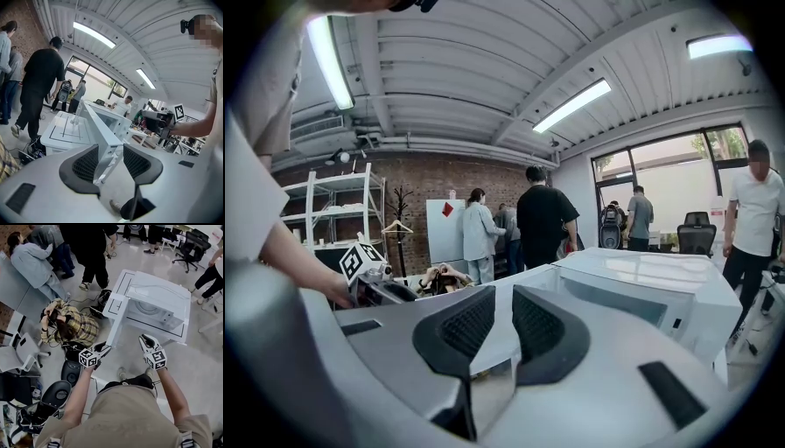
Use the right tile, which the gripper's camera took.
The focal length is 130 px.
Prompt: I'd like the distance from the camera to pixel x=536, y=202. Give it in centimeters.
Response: 115.6

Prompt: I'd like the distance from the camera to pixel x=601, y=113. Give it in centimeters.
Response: 162.7

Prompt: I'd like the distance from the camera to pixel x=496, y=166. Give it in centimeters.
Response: 286.8

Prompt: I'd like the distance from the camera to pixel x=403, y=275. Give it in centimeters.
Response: 161.0

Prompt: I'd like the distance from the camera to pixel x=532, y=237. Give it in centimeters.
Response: 121.7

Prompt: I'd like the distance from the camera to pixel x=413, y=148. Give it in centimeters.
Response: 183.7

